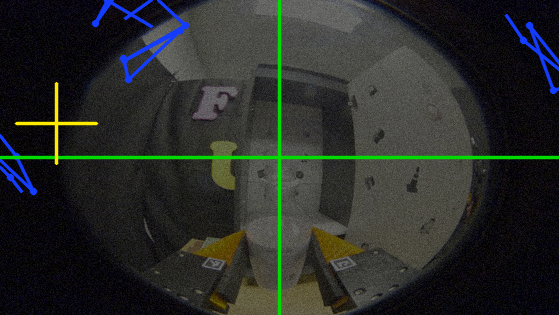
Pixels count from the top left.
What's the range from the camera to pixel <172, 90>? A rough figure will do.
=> 753 mm
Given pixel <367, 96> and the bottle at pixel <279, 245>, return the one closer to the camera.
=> the bottle at pixel <279, 245>
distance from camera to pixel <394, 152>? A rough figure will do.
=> 262 mm
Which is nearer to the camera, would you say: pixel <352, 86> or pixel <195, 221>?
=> pixel <352, 86>
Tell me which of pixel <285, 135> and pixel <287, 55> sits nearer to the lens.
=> pixel <285, 135>
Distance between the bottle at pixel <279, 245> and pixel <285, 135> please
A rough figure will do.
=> 630 mm
